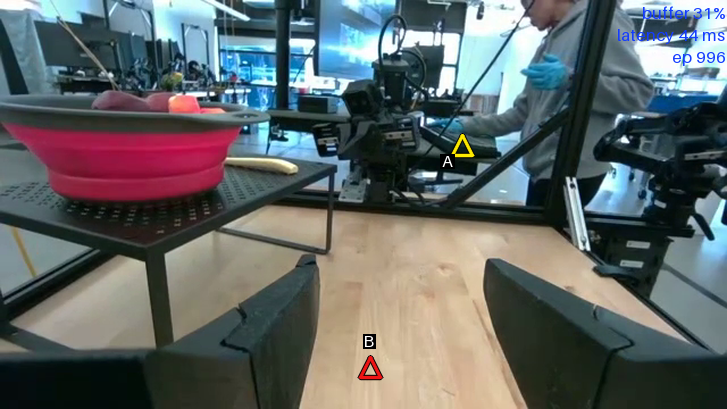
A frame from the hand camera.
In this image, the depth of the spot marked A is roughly 107.9 cm.
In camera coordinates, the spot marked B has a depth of 33.8 cm.
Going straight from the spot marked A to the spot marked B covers 85.7 cm.
